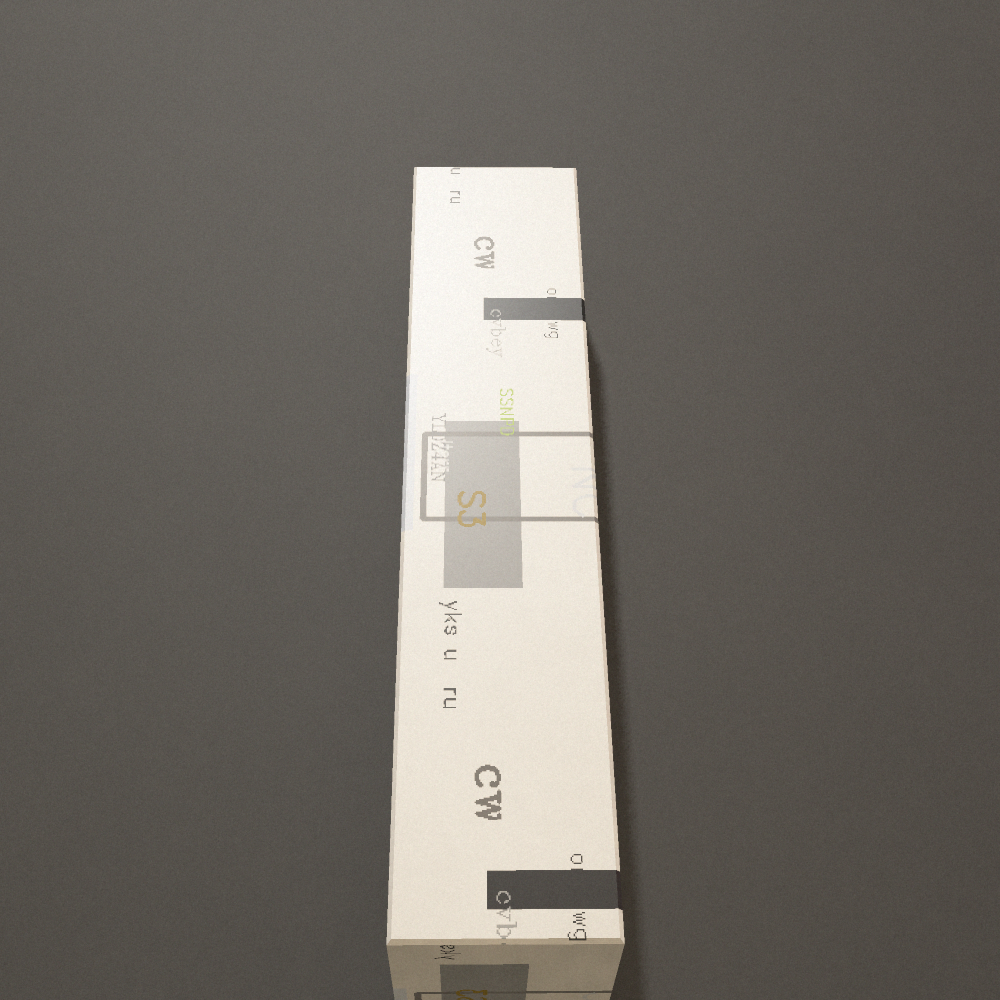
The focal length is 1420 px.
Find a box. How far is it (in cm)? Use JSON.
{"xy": [500, 609], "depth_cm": 28.1}
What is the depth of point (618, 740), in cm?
30.7
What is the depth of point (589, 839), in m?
0.253
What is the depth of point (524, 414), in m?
0.309
